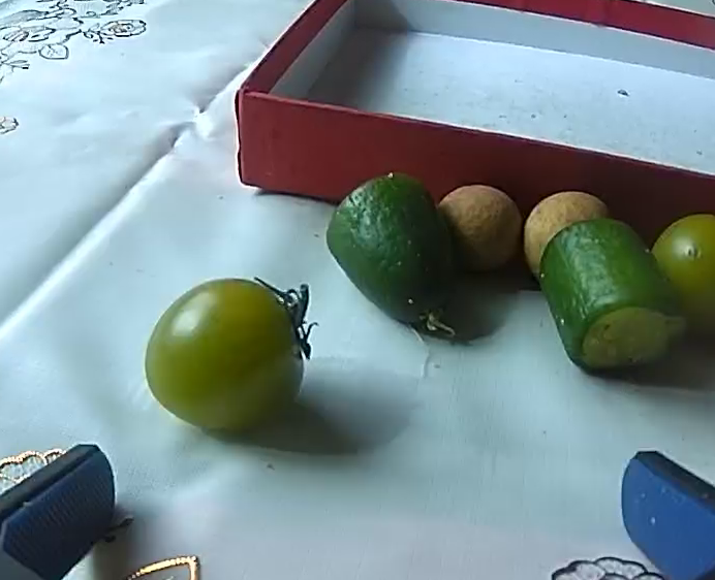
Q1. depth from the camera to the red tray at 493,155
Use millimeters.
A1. 219 millimeters

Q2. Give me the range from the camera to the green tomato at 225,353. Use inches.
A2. 6.1 inches

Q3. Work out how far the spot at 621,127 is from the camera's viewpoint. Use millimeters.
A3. 306 millimeters

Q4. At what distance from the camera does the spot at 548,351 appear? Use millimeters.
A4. 197 millimeters

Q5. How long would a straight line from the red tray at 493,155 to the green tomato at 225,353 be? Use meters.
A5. 0.106 meters

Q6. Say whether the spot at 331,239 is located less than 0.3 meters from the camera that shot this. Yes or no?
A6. yes

